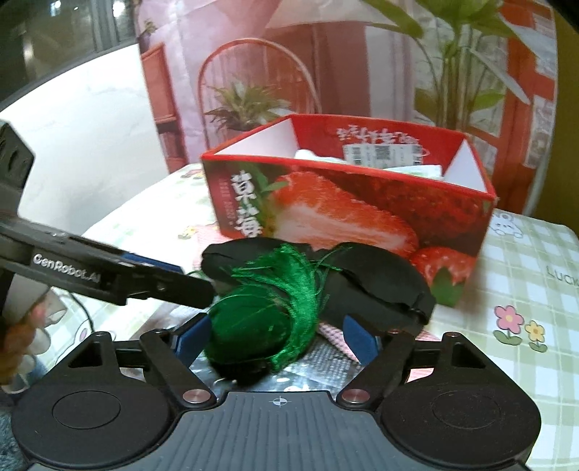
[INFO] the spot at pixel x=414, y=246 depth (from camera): 9 inches.
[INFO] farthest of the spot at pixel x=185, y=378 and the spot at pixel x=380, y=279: The spot at pixel x=380, y=279.
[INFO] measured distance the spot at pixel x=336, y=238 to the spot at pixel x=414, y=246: 3 inches.
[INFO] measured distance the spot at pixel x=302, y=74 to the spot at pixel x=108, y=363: 24 inches.
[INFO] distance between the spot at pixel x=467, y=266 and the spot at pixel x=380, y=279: 3 inches.
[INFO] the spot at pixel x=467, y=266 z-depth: 8 inches.
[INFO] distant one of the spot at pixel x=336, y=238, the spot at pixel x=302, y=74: The spot at pixel x=302, y=74.
